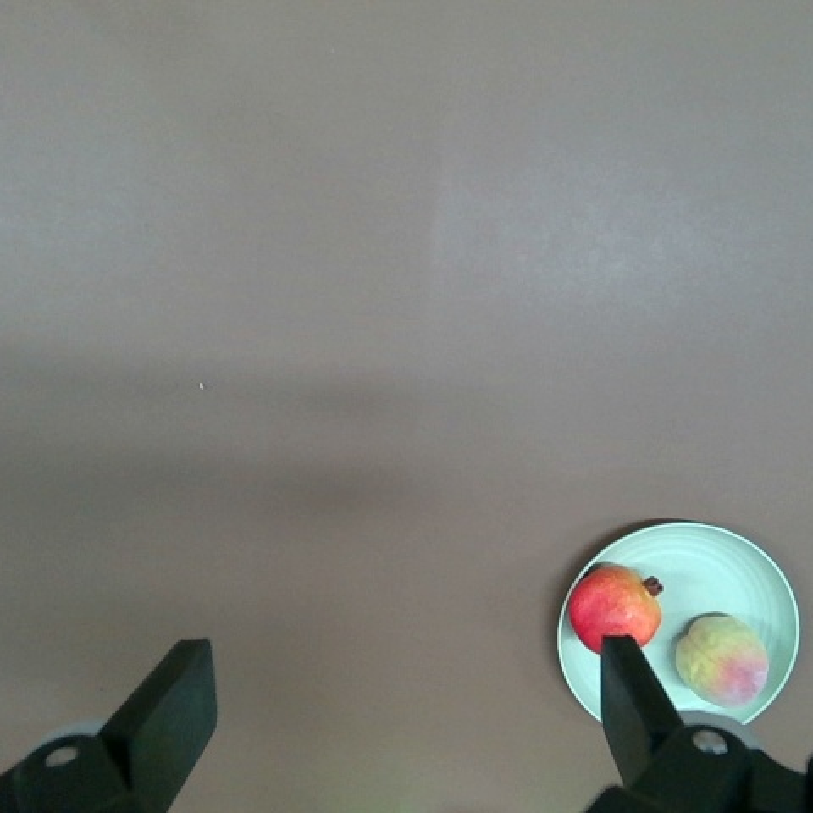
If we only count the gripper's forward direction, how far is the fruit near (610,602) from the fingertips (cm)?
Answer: 38.9cm.
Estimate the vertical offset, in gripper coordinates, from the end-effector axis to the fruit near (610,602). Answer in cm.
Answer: For the arm to point straight at the fruit near (610,602), its up/down shift in the tool frame is 15.4cm down.
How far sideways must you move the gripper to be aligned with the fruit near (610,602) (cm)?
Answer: Roughly 15.3cm to the right for the fruit near (610,602).
